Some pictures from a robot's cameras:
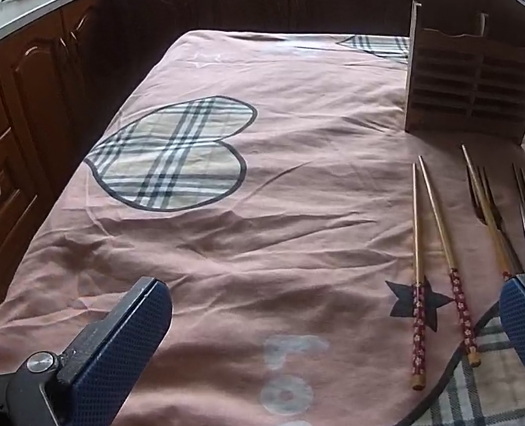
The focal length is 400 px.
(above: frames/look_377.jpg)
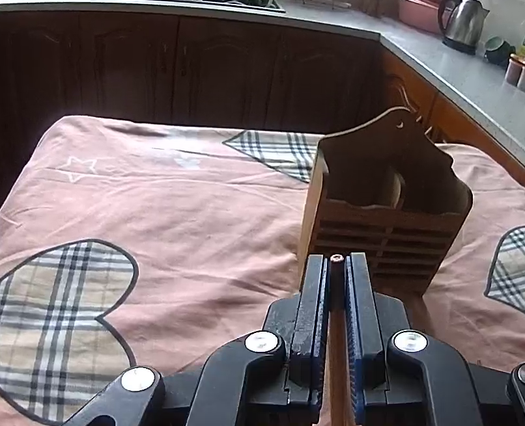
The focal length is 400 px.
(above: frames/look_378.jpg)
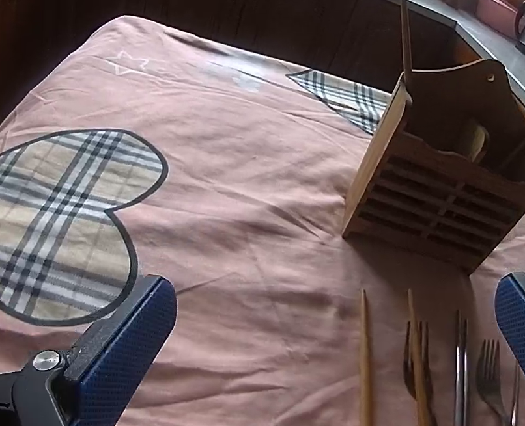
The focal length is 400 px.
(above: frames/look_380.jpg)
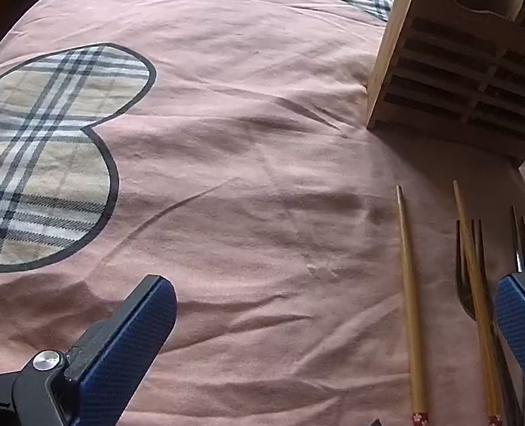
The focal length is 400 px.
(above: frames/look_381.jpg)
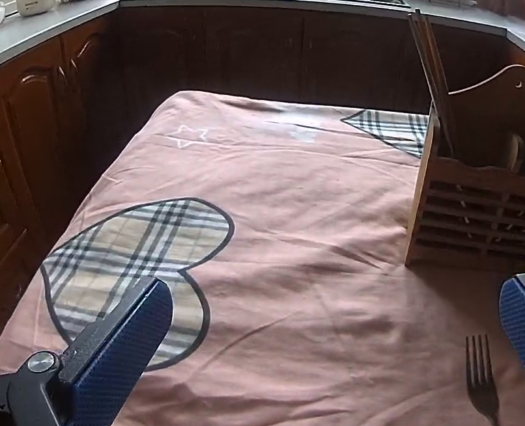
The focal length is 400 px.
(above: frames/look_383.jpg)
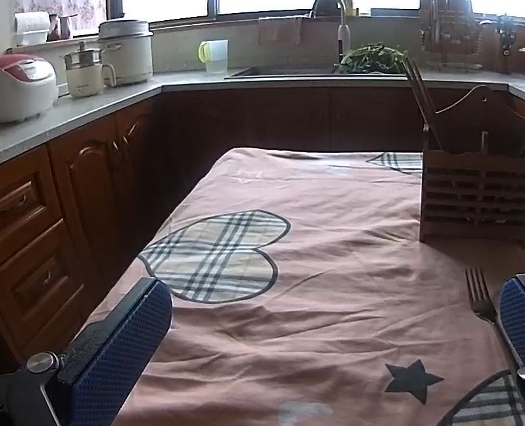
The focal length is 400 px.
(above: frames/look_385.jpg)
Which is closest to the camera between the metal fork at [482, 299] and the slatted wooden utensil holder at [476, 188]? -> the metal fork
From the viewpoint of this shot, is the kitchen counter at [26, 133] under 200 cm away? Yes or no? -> yes
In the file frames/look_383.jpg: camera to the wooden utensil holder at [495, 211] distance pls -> ~29.2 cm
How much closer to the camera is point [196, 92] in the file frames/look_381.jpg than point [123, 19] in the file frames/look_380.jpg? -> 24.8 cm
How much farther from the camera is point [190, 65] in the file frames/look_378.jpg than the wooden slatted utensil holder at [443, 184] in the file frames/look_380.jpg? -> 101.7 cm
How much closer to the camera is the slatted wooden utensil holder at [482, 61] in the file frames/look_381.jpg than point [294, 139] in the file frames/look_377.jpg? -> 16.8 cm
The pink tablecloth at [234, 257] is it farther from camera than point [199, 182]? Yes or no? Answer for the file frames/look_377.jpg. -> no
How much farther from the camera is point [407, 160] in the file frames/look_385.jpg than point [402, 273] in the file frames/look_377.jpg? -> 45.4 cm
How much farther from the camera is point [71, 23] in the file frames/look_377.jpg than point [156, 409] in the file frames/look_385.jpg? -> 86.2 cm
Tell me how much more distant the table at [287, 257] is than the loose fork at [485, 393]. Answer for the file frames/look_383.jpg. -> ~11.9 cm
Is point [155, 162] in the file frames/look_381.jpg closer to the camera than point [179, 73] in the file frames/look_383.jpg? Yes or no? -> yes
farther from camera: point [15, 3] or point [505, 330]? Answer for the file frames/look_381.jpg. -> point [15, 3]
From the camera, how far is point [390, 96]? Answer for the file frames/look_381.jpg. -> ~26.4 cm
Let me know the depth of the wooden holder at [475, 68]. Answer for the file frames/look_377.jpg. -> ~34.2 cm
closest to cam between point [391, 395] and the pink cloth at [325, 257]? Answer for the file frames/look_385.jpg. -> point [391, 395]
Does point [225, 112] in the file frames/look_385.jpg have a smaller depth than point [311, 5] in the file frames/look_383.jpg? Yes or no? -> no
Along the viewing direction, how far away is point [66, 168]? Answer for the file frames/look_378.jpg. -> ~49.9 cm
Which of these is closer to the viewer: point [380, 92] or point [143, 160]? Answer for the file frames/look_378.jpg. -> point [143, 160]
